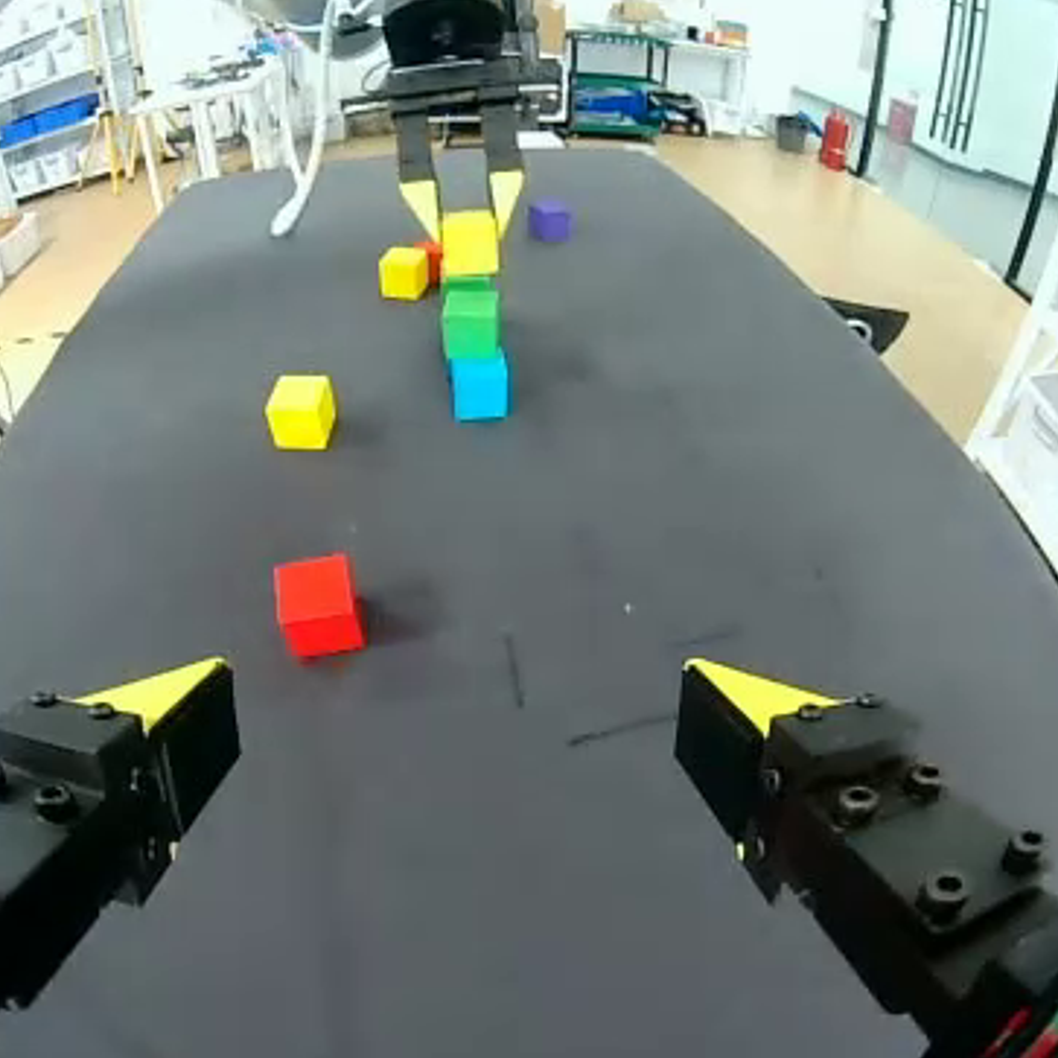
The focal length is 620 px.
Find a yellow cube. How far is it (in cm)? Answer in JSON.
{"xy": [298, 409], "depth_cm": 32.4}
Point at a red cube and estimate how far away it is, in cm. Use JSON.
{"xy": [316, 598], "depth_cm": 23.4}
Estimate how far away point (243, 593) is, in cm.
27.0
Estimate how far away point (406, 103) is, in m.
0.325
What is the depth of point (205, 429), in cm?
35.8
